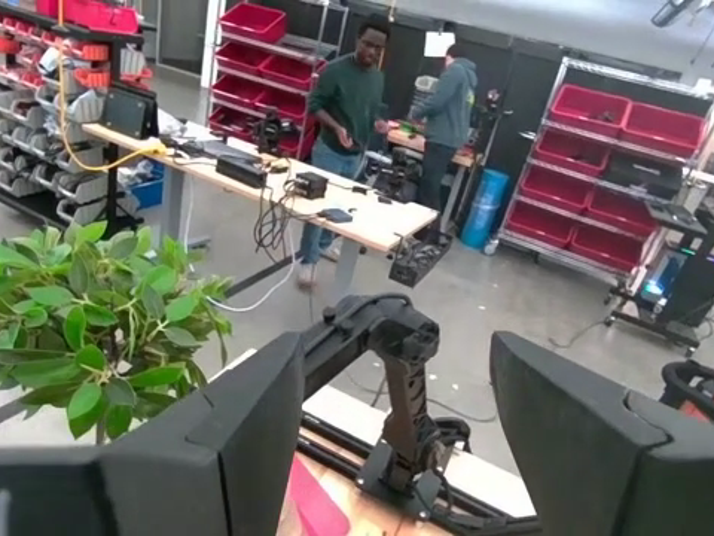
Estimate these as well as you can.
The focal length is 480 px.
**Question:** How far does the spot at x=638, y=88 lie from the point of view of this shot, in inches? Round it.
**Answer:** About 178 inches.

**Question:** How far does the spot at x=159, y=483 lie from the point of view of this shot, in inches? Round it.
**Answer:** About 2 inches.

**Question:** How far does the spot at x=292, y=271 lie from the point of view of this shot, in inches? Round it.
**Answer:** About 131 inches.

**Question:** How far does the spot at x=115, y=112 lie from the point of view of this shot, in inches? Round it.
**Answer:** About 106 inches.

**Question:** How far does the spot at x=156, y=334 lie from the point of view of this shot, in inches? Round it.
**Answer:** About 16 inches.

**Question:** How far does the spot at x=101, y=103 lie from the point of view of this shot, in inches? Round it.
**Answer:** About 107 inches.

